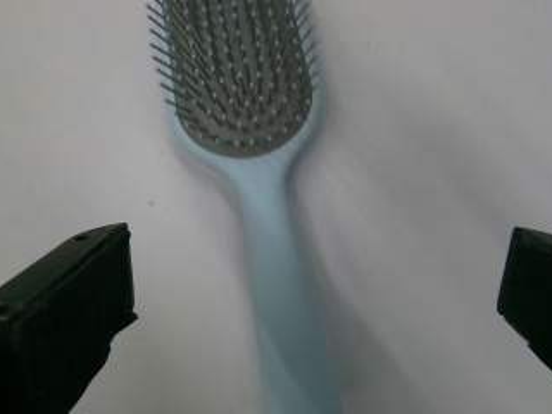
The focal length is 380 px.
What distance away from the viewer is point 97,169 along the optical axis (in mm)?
185

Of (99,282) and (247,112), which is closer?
(99,282)

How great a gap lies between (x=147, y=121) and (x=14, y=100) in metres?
0.072

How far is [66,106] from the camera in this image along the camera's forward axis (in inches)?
7.53

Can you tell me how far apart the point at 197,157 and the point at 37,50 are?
0.363ft

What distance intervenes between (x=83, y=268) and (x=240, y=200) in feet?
0.347

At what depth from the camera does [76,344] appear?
6.8cm

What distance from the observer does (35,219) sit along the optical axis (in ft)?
0.597

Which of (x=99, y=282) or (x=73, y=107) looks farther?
(x=73, y=107)

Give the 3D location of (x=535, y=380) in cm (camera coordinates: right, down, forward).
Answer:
(11.1, 7.4, 15.9)

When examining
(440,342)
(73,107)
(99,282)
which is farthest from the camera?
(73,107)

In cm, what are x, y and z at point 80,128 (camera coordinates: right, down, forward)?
(-9.9, -4.0, 18.9)

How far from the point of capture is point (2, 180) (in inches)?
7.32

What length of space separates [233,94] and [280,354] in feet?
0.386

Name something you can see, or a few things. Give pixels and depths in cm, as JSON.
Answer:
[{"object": "hairbrush", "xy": [261, 173], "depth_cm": 17.2}]

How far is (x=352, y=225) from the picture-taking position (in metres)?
0.175

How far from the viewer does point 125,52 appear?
19.5cm

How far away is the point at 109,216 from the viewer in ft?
0.592
